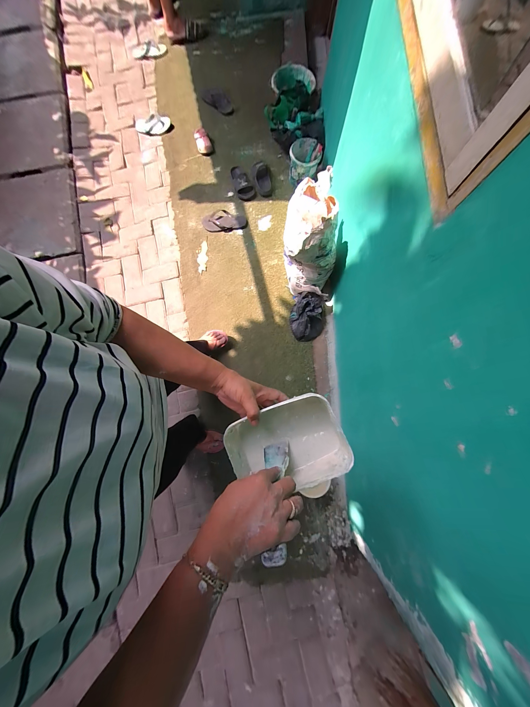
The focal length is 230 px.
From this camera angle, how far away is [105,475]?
8.57 inches

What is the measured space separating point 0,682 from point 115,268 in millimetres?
1625

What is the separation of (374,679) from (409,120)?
196.6 centimetres

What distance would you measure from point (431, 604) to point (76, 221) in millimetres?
2361

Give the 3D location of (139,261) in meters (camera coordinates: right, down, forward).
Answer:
(-0.775, -0.567, 1.407)

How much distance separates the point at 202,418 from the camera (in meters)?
1.140

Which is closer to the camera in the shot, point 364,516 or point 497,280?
point 497,280

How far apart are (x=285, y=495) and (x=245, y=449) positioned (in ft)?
0.512

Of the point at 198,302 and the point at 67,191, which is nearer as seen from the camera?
the point at 198,302

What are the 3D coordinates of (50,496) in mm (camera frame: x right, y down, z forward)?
(-167, 111, 178)

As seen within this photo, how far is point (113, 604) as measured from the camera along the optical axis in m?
0.203

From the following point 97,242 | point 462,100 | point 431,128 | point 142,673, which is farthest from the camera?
point 97,242

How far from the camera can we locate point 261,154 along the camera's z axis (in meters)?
1.523

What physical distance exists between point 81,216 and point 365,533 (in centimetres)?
235.3

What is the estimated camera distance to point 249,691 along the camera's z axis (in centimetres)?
95.3

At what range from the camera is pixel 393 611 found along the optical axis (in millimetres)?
996

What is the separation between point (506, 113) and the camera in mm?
331

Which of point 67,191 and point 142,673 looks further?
point 67,191

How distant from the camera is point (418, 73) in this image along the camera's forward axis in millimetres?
535

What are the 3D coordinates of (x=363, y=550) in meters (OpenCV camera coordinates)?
(0.376, 0.755, 0.875)

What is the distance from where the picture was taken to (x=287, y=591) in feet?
3.316

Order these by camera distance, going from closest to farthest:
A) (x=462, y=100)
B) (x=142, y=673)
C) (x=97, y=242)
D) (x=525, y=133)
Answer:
(x=142, y=673)
(x=525, y=133)
(x=462, y=100)
(x=97, y=242)

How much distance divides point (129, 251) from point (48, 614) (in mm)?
1667
